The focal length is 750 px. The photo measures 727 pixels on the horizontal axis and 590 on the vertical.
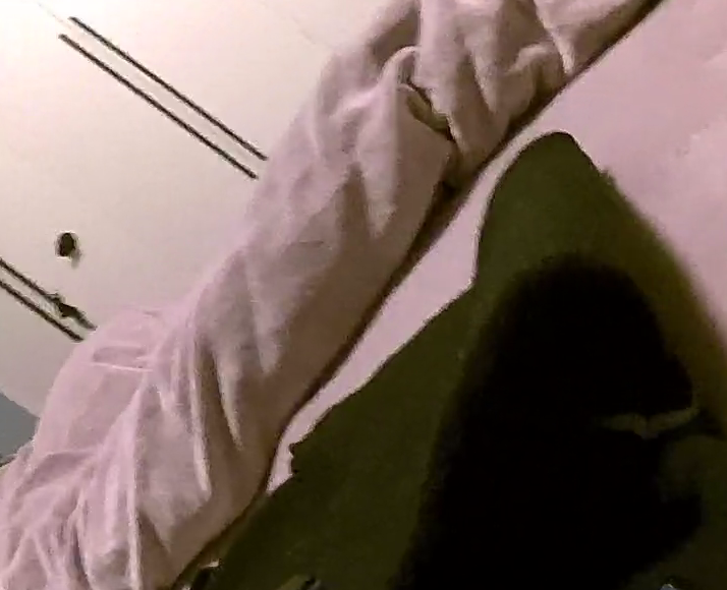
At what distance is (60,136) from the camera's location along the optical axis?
7.260 feet

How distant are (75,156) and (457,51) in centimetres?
195.7

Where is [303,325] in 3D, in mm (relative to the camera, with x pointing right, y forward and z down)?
(-47, 602, 23)

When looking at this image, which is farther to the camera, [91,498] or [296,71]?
[296,71]

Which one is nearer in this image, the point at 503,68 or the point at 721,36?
the point at 721,36

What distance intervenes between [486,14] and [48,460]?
2.336 ft

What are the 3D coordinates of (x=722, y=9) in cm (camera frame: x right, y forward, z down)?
(19.3, 37.4, -16.9)

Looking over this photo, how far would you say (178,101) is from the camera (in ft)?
7.091

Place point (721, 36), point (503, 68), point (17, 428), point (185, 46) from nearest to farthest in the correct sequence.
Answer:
point (721, 36) → point (503, 68) → point (185, 46) → point (17, 428)

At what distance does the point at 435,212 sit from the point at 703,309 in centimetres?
38.8

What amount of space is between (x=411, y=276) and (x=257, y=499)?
237 millimetres

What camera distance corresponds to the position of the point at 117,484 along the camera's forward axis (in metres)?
0.671

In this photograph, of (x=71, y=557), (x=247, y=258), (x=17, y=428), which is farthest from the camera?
(x=17, y=428)

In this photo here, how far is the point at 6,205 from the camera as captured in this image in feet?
7.548

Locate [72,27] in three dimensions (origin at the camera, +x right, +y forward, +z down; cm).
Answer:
(-89.0, 208.0, -81.8)

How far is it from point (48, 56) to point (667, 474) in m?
2.352

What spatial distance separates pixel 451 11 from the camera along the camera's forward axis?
563 millimetres

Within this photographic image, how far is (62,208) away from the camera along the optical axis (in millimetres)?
2301

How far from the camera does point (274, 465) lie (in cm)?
61.7

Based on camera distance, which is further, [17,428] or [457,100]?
[17,428]

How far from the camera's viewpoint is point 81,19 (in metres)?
2.071

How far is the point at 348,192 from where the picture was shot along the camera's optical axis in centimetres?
58.6
